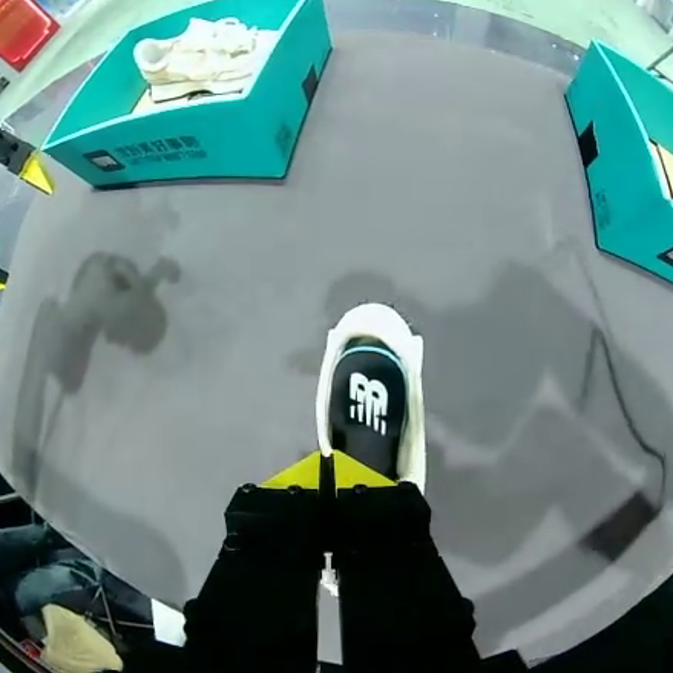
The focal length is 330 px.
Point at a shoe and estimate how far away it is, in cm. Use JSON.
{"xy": [370, 385], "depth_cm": 23.8}
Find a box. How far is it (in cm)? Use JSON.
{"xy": [239, 135], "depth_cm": 27.8}
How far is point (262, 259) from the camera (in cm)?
34.8
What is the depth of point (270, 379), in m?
0.33
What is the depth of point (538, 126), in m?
0.32
